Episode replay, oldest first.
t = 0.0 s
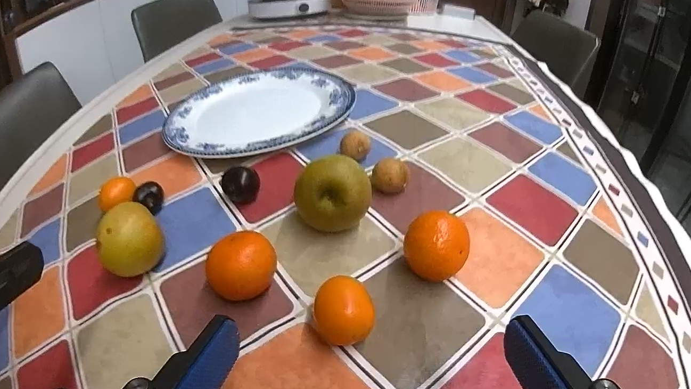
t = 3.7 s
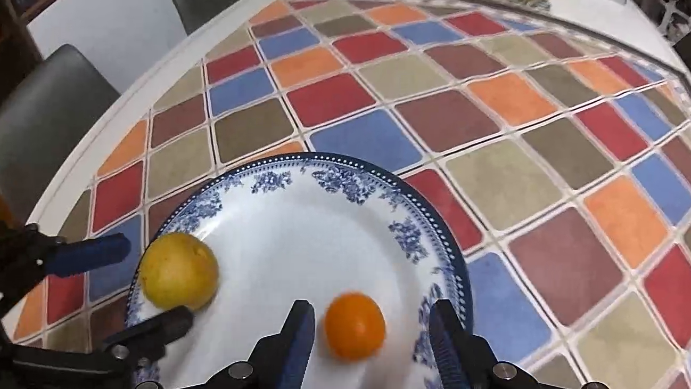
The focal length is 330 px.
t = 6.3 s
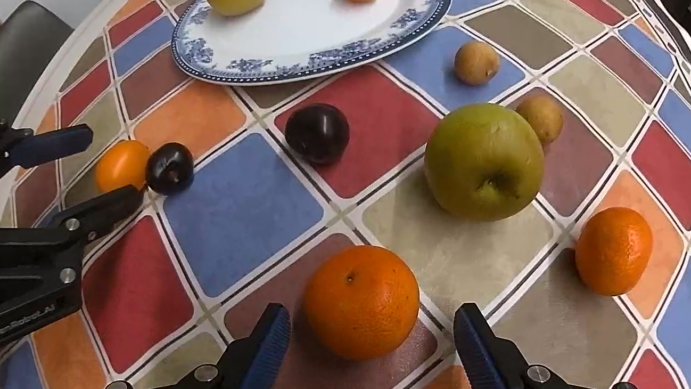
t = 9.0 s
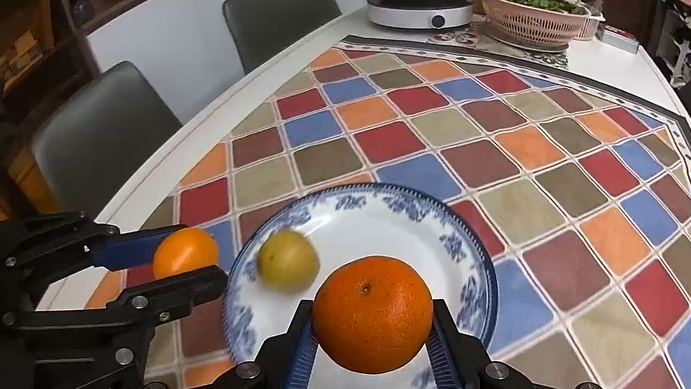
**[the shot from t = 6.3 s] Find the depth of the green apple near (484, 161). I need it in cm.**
The camera is separated from the green apple near (484, 161) by 11.0 cm.

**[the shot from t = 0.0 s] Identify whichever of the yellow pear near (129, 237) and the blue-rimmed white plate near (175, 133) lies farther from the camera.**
Of the yellow pear near (129, 237) and the blue-rimmed white plate near (175, 133), the more distant from the viewpoint is the blue-rimmed white plate.

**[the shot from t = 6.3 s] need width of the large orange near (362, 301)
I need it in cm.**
The real width of the large orange near (362, 301) is roughly 3.9 cm.

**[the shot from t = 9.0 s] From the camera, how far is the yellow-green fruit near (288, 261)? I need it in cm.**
The yellow-green fruit near (288, 261) lies at roughly 23.3 cm from the camera.

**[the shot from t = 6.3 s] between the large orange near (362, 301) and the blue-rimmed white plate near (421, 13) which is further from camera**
Of the large orange near (362, 301) and the blue-rimmed white plate near (421, 13), the more remote from the camera is the blue-rimmed white plate.

